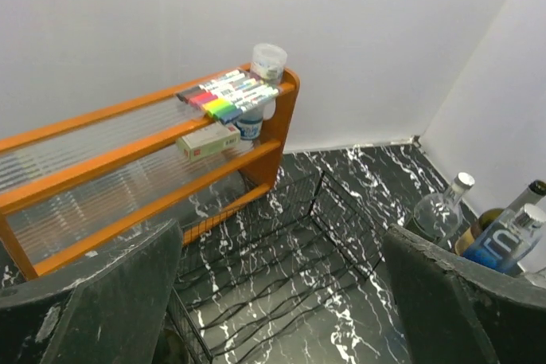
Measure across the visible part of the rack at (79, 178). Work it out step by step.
True size ≈ 17.4 cm
Opposite edges: (120, 103), (153, 217)
Size in pixels = √((153 − 120)² + (217 − 103)²) = 119 px
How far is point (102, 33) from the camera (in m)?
0.622
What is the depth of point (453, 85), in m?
1.019
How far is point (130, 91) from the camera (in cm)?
71.6
